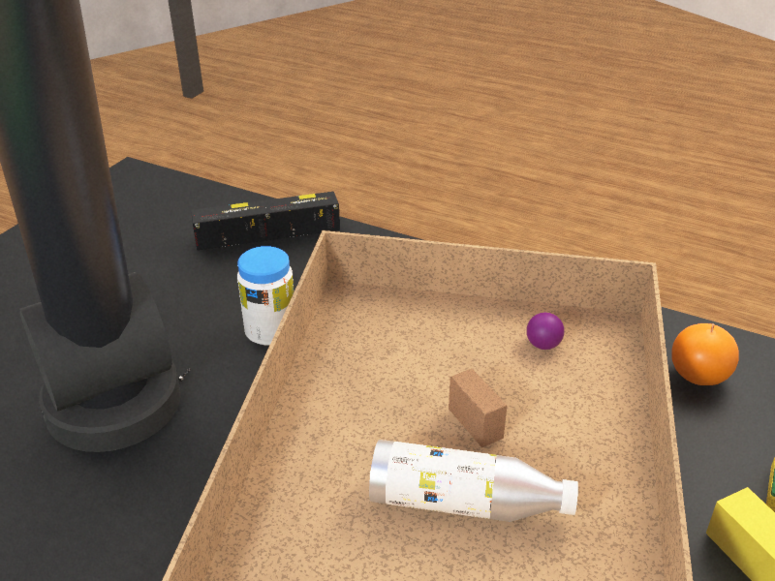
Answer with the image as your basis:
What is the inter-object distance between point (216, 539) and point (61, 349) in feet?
0.75

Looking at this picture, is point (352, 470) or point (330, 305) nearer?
point (352, 470)

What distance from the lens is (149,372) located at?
2.795 feet

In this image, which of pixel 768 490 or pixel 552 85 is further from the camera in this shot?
pixel 552 85

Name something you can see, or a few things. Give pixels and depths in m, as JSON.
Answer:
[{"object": "bottle", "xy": [465, 482], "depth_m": 0.755}]

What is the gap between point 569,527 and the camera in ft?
2.55

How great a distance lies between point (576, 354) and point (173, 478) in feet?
1.51

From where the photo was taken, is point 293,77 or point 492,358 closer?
point 492,358

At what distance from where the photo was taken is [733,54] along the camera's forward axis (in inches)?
152.35

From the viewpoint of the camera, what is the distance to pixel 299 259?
1.13 meters

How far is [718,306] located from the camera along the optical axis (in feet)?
7.79

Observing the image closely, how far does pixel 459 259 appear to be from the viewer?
3.388 feet

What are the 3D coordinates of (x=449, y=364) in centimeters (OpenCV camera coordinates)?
(6.9, 8.4, 95.7)

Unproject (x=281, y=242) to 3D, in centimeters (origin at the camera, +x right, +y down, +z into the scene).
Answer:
(-14.5, -6.6, 116.5)

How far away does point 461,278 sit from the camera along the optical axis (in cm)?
104.8

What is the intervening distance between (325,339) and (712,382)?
43.0 centimetres

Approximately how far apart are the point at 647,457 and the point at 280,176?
229.9 cm

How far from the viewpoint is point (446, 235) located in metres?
2.67
